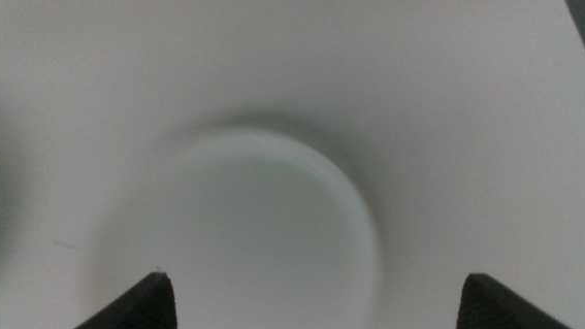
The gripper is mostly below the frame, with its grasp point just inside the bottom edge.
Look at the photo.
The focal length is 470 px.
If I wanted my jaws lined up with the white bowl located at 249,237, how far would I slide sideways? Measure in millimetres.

Left by 33 mm.

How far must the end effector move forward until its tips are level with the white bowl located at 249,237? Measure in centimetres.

About 18.3 cm.

